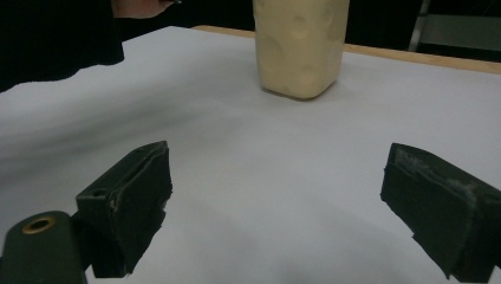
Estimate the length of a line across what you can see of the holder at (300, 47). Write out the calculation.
Actual size ≈ 10.0 cm
Edges: (255, 49), (343, 49)
Apparent size = 343 − 255 = 88 px
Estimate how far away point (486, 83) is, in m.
0.295
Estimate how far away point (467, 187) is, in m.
0.063
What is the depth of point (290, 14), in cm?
24.3
